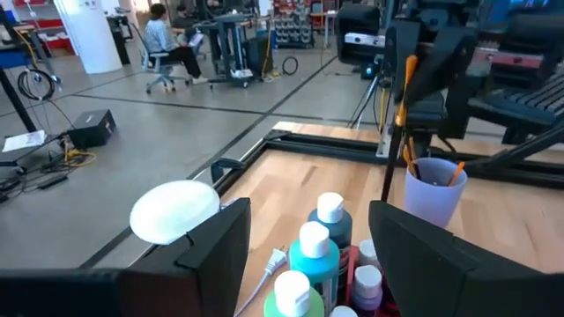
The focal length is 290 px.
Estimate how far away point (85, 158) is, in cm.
266.4
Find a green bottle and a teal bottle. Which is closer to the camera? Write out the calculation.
Green bottle: pixel (294, 300), depth ≈ 20.7 cm
Teal bottle: pixel (314, 251), depth ≈ 25.8 cm
Depths: 20.7 < 25.8
Closer to the camera: green bottle
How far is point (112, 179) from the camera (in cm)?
232.9
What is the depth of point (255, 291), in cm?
39.3
